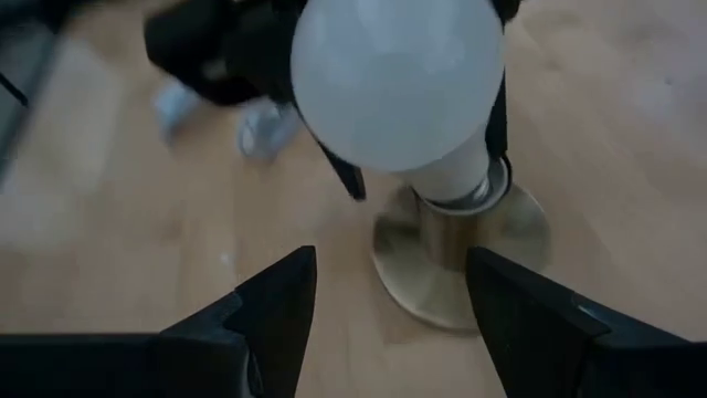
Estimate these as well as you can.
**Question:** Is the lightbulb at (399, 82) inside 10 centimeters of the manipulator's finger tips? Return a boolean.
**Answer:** true

